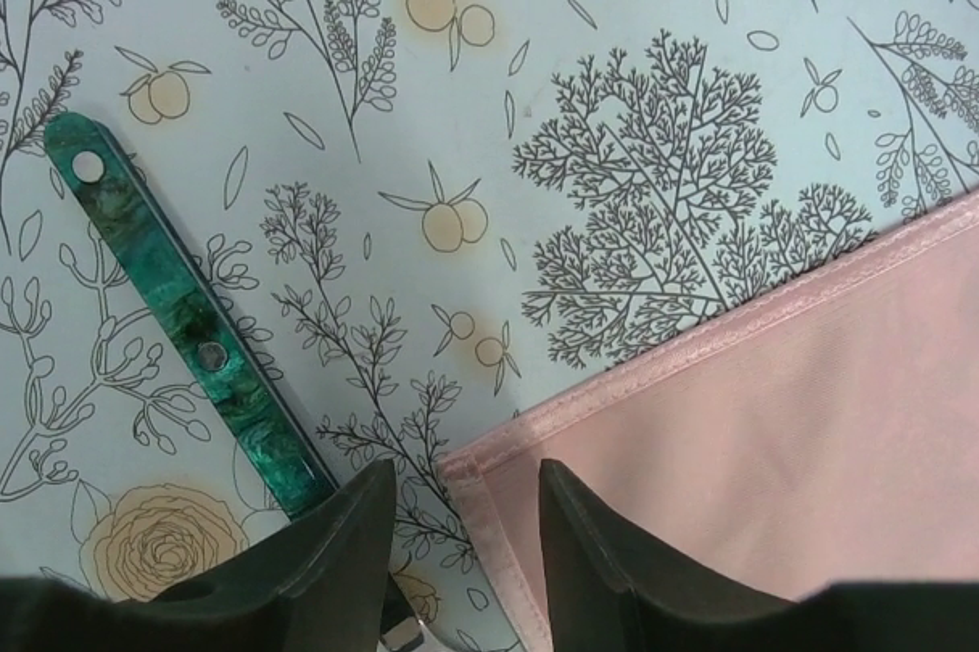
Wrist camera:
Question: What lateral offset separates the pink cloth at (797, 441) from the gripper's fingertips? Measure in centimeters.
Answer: right: 8.4 cm

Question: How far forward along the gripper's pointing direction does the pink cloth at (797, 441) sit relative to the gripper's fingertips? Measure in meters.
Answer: approx. 0.012 m

